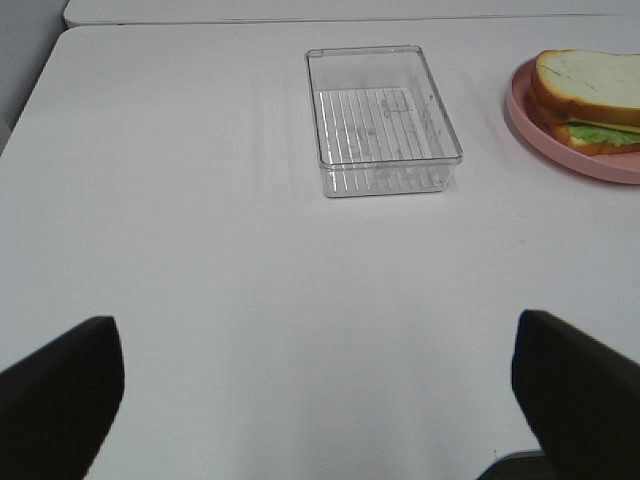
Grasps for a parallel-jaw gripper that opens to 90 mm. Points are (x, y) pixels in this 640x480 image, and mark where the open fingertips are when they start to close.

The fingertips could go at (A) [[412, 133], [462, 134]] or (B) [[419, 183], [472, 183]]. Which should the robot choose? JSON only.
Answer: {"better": "A", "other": "finger_hits_object"}

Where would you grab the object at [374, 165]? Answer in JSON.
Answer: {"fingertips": [[407, 113], [450, 110]]}

